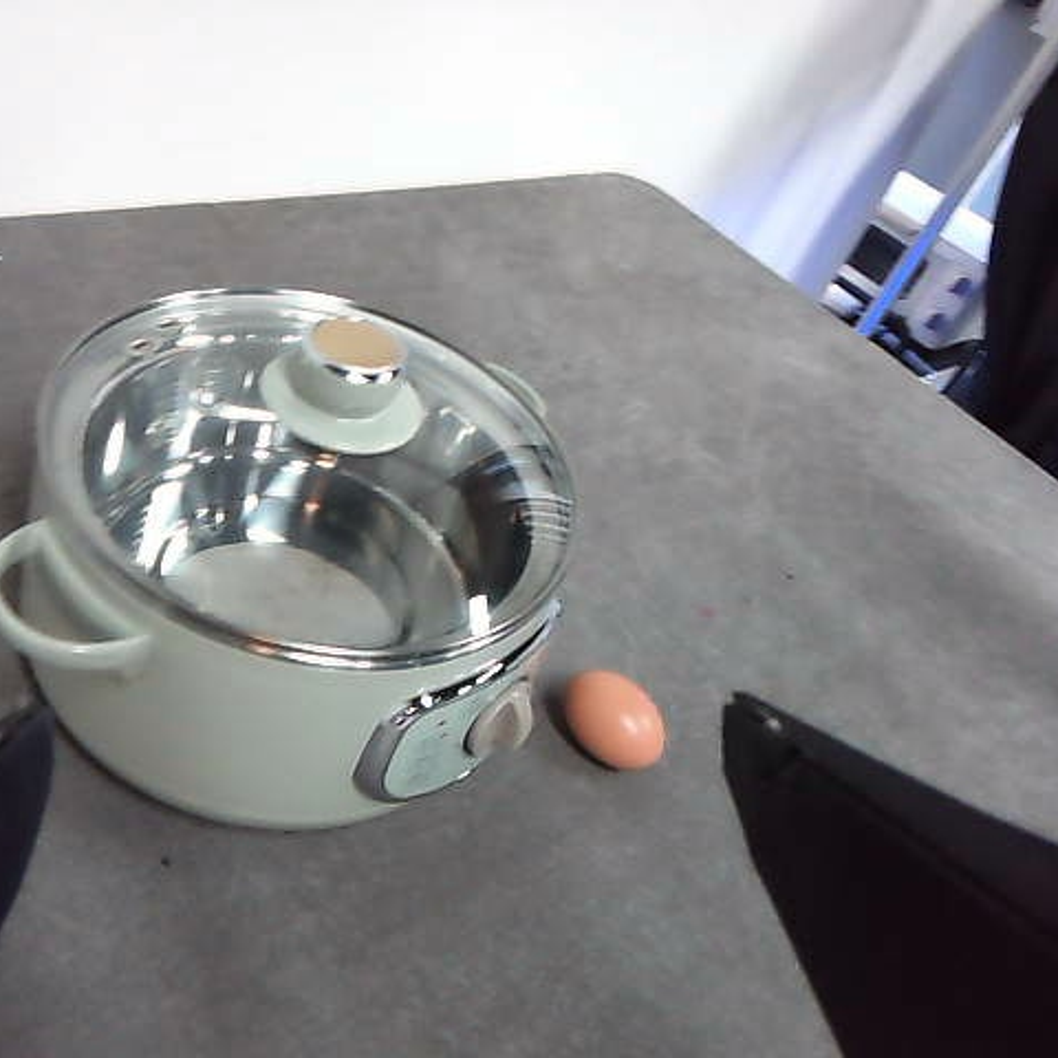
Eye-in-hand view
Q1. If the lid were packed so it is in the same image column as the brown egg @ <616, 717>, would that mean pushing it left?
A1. no

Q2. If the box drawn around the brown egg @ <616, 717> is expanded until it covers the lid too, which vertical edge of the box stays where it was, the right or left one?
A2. right

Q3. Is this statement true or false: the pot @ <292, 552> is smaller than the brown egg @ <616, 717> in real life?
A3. false

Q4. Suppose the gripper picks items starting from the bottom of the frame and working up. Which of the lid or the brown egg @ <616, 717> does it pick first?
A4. the brown egg

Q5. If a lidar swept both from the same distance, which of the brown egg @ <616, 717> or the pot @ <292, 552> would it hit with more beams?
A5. the pot

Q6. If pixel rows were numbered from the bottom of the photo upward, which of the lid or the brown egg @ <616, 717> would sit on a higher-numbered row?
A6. the lid

